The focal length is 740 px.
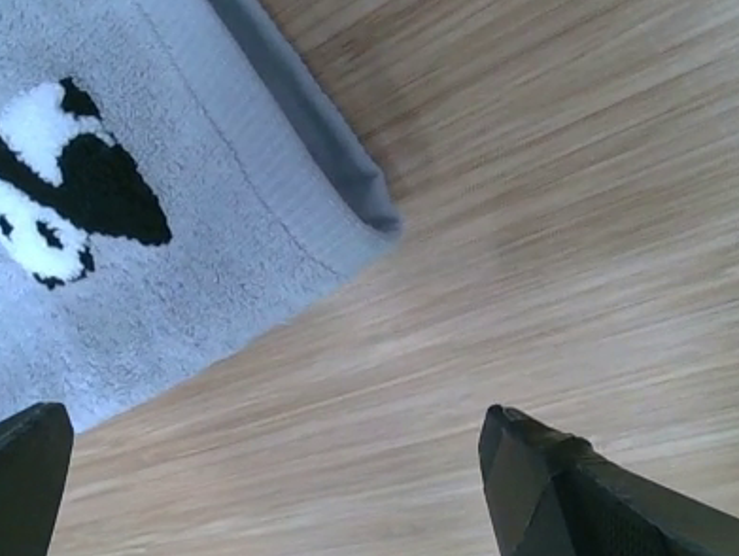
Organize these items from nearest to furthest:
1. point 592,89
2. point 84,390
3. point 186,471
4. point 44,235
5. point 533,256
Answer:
point 592,89
point 533,256
point 44,235
point 84,390
point 186,471

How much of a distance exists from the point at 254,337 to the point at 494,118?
88 millimetres

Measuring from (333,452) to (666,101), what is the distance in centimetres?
13.2

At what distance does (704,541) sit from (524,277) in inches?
4.00

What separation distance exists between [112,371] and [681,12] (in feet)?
0.57

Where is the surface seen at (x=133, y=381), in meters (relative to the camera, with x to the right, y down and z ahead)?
(-0.073, 0.032, 0.222)

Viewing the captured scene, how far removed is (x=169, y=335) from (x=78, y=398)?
4.7 centimetres

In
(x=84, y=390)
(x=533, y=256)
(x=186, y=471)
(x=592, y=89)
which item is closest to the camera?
(x=592, y=89)

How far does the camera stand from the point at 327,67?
16.9 centimetres

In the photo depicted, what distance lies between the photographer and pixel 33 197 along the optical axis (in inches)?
7.76

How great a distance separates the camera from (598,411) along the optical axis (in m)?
0.20

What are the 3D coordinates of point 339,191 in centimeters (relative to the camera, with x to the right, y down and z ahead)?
(-0.8, -2.0, 17.9)

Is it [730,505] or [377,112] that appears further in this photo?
[730,505]

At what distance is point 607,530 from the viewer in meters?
0.10

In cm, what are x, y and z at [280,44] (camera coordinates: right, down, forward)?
(-2.0, -5.2, 16.8)

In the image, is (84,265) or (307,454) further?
(307,454)

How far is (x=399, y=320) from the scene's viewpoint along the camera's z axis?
0.20 m

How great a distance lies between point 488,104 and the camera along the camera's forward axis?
0.17 m

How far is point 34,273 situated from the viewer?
210mm

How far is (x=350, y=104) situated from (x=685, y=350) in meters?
0.10

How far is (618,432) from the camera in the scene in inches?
7.72

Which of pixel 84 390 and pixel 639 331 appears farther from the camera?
pixel 84 390

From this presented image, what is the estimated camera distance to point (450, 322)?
19.3 centimetres
